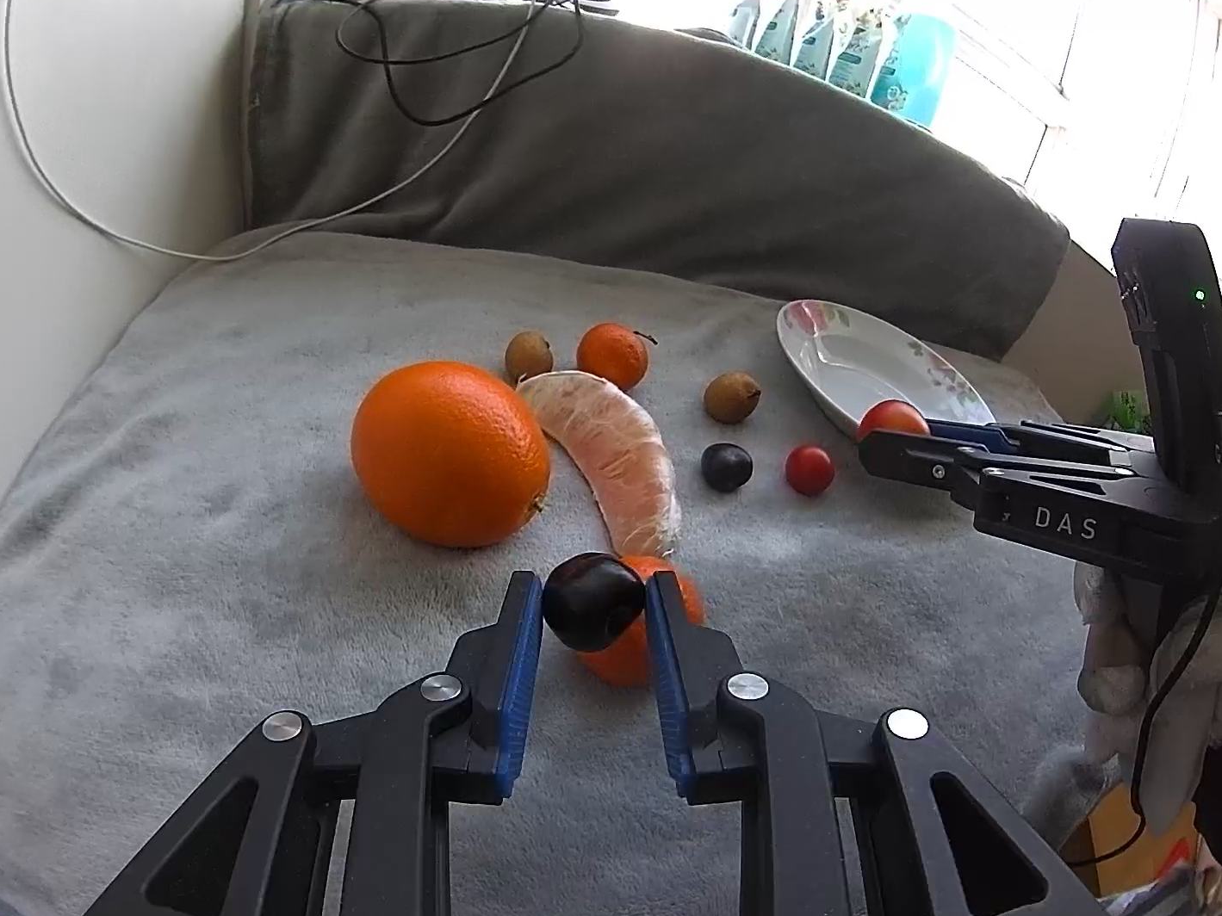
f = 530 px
Where along the depth axis is the grey blanket near [185, 568], counting from the camera, in inches? Use a full sentence.
Answer:
Looking through the camera, the grey blanket near [185, 568] is about 5.8 in away.
the orange fruit near [449, 451] how wide
Measure in inches. Use a full sentence.
Answer:
To fit around the orange fruit near [449, 451], the fingers should spread 2.5 in.
Nearer to camera: the orange fruit near [449, 451], or the small red tomato near [894, 412]? Use a full sentence.
Answer:
Comparing the orange fruit near [449, 451] with the small red tomato near [894, 412], the nearer to the camera is the orange fruit.
